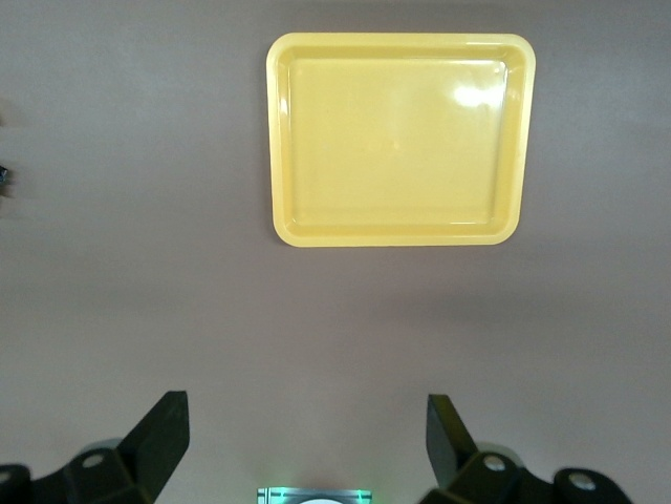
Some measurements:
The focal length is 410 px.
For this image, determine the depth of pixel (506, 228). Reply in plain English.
The z-distance from the camera to pixel (506, 228) is 0.554 metres.

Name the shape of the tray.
A rectangle with rounded corners.

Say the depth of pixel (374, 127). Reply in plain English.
The camera is separated from pixel (374, 127) by 0.541 metres.

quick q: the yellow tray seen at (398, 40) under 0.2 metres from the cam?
Nope

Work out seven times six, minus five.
Thirty-seven.

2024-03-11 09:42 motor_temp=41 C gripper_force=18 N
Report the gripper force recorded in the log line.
The gripper force recorded is 18 N.

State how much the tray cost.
Can't tell from the photo.

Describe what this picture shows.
An empty, shiny yellow tray lies on a plain grey surface, with two black gripper fingers reaching in from the bottom edge.

